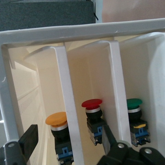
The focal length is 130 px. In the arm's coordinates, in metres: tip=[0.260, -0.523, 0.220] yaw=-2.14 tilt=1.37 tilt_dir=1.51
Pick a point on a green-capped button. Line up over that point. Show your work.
Green-capped button: pixel (134, 103)
Going straight down, the gripper lands at: (118, 123)
Gap right in the picture ≈ -0.046 m (measured in the arm's xy plane; from this camera angle, the point appears right of the landing spot)
Gap up in the picture ≈ -0.017 m (measured in the arm's xy plane; from this camera angle, the point appears above the landing spot)
Picture right, in the arm's axes = (cos(yaw), sin(yaw)) = (cos(-2.14), sin(-2.14)) = (-0.539, -0.842)
Picture up, in the arm's axes = (-sin(yaw), cos(yaw)) = (0.842, -0.539)
Move = gap right × picture right + gap up × picture up = -0.046 × (-0.539, -0.842) + (-0.017) × (0.842, -0.539) = (0.010, 0.048) m
New position = tip + move = (0.260, -0.523) + (0.010, 0.048) = (0.270, -0.475) m
Length of the move = √(0.010² + 0.048²) = 0.049 m
Lined up already (within 0.02 m)? 0.049 ≥ 0.02, so no
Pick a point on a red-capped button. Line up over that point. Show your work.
Red-capped button: pixel (92, 104)
Going straight down, the gripper lands at: (118, 123)
Gap right in the picture ≈ -0.064 m
Gap up in the picture ≈ -0.021 m (measured in the arm's xy plane; from this camera angle, the point appears above the landing spot)
Picture right, in the arm's axes = (cos(yaw), sin(yaw)) = (cos(-2.14), sin(-2.14)) = (-0.539, -0.842)
Picture up, in the arm's axes = (-sin(yaw), cos(yaw)) = (0.842, -0.539)
Move = gap right × picture right + gap up × picture up = -0.064 × (-0.539, -0.842) + (-0.021) × (0.842, -0.539) = (0.017, 0.065) m
New position = tip + move = (0.260, -0.523) + (0.017, 0.065) = (0.277, -0.458) m
Length of the move = √(0.017² + 0.065²) = 0.067 m
Lined up already (within 0.02 m)? 0.067 ≥ 0.02, so no
